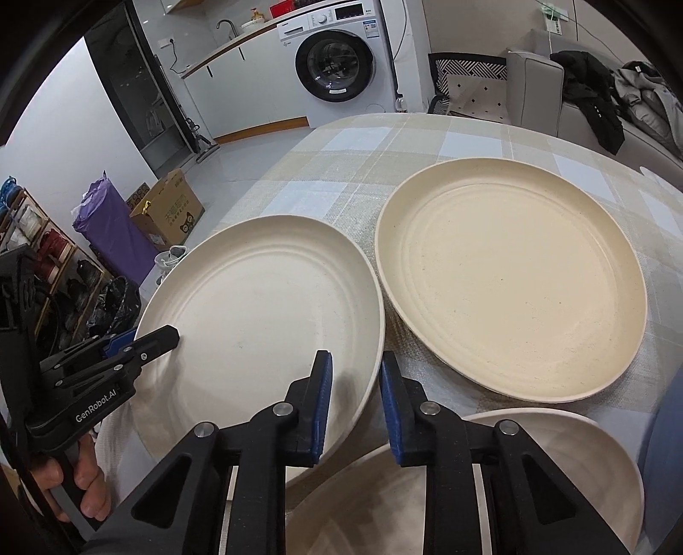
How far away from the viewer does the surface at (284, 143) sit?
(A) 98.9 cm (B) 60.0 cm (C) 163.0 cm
(C)
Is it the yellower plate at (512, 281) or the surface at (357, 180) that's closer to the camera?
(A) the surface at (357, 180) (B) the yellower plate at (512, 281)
(B)
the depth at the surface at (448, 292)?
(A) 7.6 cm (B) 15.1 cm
(B)
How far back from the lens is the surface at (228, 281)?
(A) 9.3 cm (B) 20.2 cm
(B)
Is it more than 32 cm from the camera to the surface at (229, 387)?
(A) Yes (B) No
(B)
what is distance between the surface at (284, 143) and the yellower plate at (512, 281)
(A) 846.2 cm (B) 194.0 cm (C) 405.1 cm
(B)
